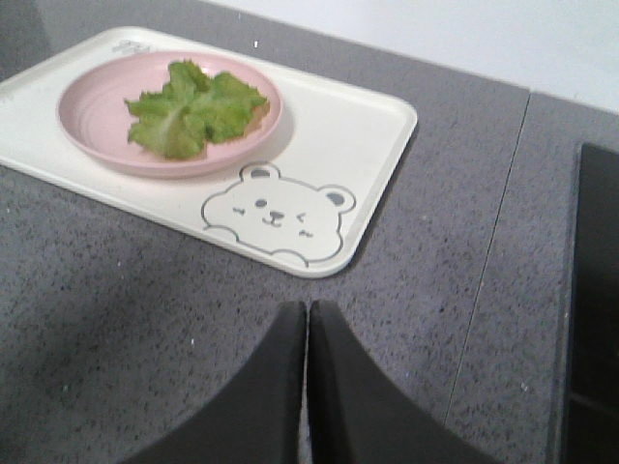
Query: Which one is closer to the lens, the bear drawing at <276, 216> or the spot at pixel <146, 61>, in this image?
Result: bear drawing at <276, 216>
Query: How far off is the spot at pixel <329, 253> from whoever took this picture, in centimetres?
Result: 35.6
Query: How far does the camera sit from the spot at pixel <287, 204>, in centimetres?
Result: 39.3
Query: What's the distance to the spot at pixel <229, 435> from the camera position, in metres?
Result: 0.064
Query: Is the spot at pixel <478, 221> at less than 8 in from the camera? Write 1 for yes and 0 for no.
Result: 0
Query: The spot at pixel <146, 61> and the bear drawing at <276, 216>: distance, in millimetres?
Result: 247
